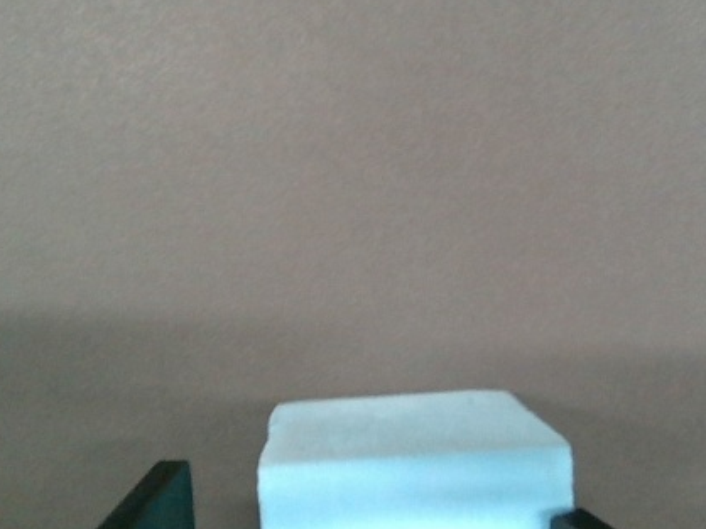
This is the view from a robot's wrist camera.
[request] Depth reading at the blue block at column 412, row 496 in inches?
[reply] 5.1
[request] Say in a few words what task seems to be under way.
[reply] Gripping or picking up a block.
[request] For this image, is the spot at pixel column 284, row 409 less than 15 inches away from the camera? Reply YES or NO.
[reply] YES.
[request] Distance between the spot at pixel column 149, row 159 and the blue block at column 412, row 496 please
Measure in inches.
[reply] 4.5
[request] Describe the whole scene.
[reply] A pale blue block with slightly rounded edges sits at the bottom of the view, cut off by the lower edge of the photo. Dark gripper tips show on either side of it. Behind it is a plain grey-brown surface with soft shadows across its lower part.
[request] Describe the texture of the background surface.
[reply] It is plain with a fine, slightly grainy texture.
